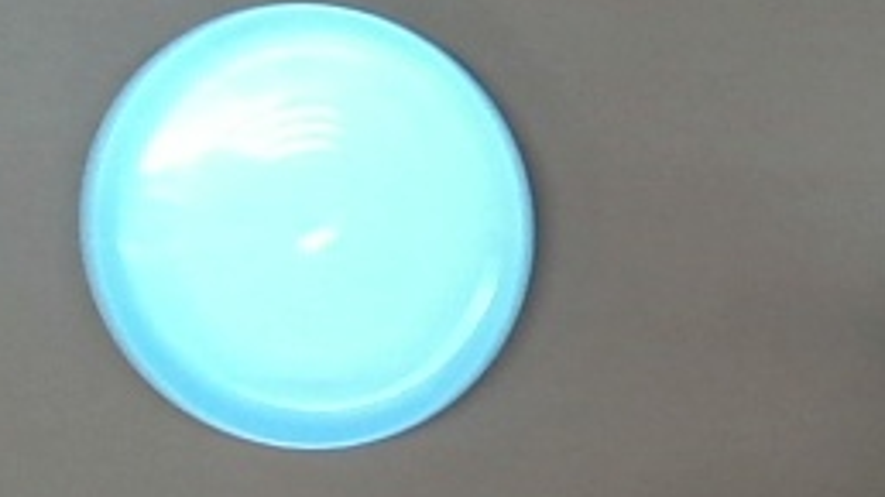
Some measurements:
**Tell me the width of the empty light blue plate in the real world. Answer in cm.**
Best guess: 19.1 cm.

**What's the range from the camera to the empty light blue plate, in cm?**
Approximately 56.9 cm.

